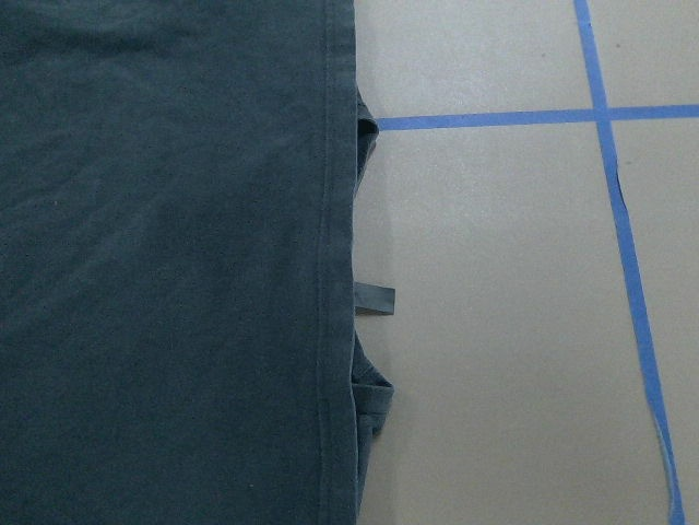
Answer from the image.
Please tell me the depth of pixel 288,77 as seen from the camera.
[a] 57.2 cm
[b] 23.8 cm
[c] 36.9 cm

[c]

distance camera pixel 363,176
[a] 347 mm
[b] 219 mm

[a]

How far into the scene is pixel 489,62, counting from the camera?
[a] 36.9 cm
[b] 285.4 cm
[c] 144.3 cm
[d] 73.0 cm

[a]

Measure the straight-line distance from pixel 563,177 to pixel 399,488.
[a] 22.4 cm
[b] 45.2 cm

[a]

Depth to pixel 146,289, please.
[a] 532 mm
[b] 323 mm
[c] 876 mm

[b]

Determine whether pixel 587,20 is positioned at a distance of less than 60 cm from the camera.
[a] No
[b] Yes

[b]

